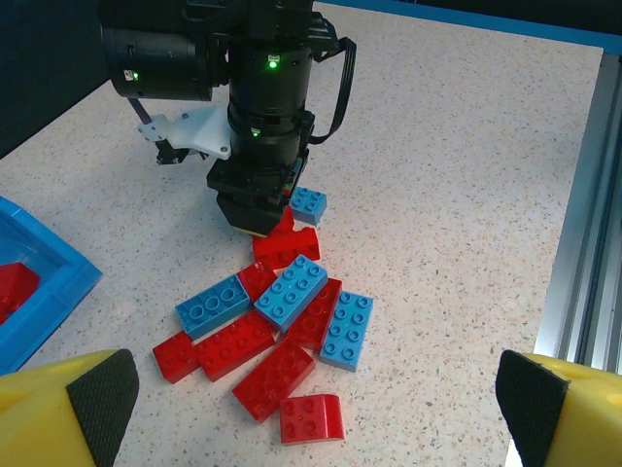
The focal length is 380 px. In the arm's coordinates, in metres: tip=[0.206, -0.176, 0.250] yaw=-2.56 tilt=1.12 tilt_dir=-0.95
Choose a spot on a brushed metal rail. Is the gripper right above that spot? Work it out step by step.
Brushed metal rail: pixel (583, 253)
Where the gripper would land: below the picture
Offset right in the picture ≈ 0.248 m
Offset up in the picture ≈ 0.184 m
Picture right, in the arm's axes = (cos(yaw), sin(yaw)) = (cos(-2.56), sin(-2.56)) = (-0.836, -0.549)
Picture up, in the arm's axes = (-sin(yaw), cos(yaw)) = (0.549, -0.836)
Move = offset right * picture right + offset up * picture up = 0.248 * (-0.836, -0.549) + 0.184 * (0.549, -0.836) = (-0.106, -0.290) m
Goal = tip + move = (0.206, -0.176) + (-0.106, -0.290) = (0.100, -0.466) m
Distance to move = sqrt((-0.106)^2 + (-0.290)^2) = 0.309 m
Lined up (within 0.02 m)? 0.309 >= 0.02, so no
